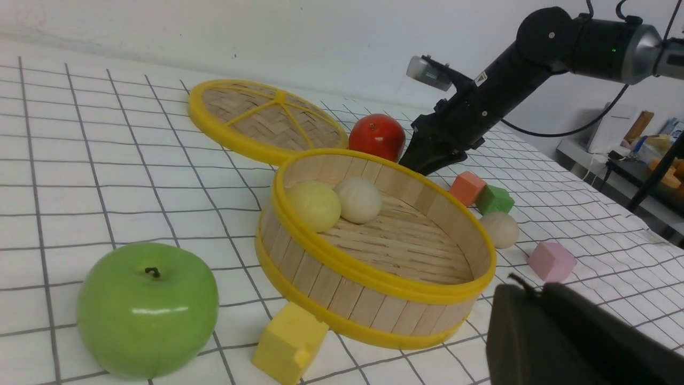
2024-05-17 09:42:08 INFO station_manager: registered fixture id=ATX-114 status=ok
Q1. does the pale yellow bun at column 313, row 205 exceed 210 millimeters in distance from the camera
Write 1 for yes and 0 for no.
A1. 1

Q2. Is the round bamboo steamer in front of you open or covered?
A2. Open, with its lid off

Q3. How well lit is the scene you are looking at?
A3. The scene is brightly and fairly evenly lit.

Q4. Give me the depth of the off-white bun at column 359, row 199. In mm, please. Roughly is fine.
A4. 473 millimeters

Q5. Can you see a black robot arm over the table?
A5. Yes, at the upper right

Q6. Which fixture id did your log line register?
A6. ATX-114

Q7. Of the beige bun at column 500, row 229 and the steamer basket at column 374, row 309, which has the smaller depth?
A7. the steamer basket

